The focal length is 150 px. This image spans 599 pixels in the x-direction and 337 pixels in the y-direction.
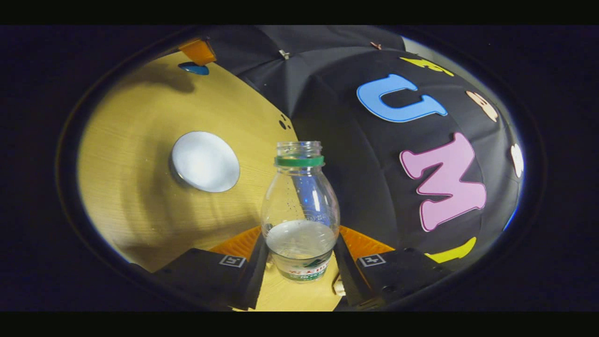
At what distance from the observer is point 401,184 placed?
431mm

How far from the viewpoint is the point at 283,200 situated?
10.1 centimetres

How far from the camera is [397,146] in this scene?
0.45 metres

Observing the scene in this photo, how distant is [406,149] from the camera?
425mm

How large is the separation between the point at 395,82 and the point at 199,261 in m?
0.85

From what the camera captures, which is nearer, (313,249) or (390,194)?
(313,249)

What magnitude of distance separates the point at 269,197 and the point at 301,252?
2.02 inches

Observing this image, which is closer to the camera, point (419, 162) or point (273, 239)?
point (273, 239)

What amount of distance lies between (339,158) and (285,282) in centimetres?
51.3

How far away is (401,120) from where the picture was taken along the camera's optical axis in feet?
1.43

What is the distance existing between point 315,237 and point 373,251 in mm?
44

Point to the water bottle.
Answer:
(300, 211)

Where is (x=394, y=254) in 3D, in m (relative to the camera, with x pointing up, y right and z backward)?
(-0.052, 0.063, -0.073)

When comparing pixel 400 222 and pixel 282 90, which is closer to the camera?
pixel 400 222

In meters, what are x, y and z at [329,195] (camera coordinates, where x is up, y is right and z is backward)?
(-0.010, 0.023, -0.106)

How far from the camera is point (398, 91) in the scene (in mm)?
437

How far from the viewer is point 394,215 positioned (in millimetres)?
434

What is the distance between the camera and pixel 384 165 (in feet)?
1.55
